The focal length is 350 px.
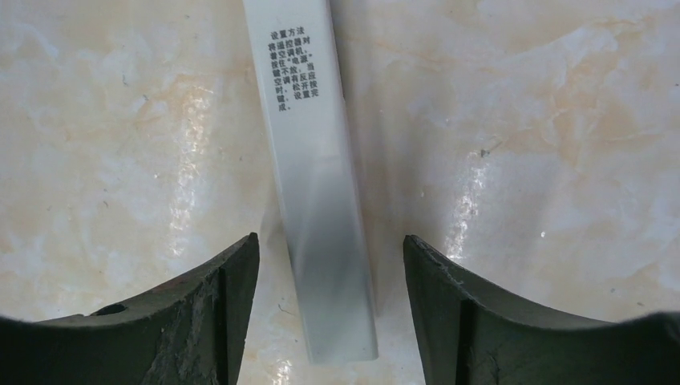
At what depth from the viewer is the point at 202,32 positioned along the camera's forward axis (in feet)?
0.482

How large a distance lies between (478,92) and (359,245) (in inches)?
3.06

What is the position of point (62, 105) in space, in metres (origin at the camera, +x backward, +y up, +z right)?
(-0.159, 0.041, -0.129)

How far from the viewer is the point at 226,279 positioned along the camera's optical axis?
10.3 cm

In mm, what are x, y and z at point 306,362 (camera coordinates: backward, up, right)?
(-167, -81, -16)

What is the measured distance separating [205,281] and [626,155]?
0.161 m

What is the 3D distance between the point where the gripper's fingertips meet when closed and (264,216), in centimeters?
3.3

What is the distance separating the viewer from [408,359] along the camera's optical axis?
0.161 metres

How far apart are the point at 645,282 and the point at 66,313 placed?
27.3 centimetres

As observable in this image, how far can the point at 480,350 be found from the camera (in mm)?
71

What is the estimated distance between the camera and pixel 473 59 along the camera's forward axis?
0.137 m

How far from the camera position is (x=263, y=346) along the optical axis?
0.168 metres

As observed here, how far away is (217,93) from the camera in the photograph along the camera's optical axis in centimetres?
15.0

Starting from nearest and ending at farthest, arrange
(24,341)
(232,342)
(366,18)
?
(24,341), (232,342), (366,18)

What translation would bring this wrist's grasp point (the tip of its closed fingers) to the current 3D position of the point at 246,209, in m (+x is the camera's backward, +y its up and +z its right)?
(-0.009, 0.014, -0.039)

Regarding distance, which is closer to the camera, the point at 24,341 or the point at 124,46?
the point at 24,341

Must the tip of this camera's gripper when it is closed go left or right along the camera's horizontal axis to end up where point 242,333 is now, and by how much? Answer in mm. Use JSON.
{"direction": "left", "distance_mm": 31}

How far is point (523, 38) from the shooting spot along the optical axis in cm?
13.4

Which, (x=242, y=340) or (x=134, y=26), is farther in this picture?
(x=134, y=26)

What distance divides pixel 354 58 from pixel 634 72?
10.8 centimetres

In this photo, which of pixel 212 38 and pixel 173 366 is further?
pixel 212 38

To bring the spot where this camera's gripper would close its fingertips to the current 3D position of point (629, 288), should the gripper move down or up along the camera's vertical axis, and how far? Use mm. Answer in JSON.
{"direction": "down", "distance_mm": 19}

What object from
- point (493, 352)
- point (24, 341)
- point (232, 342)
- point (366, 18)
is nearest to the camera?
point (24, 341)

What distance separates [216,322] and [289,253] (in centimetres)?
4.6

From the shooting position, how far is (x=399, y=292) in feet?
0.512

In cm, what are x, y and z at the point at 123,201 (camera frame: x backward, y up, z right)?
(-16.3, -0.3, -10.3)

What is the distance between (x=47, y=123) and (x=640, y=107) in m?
0.256
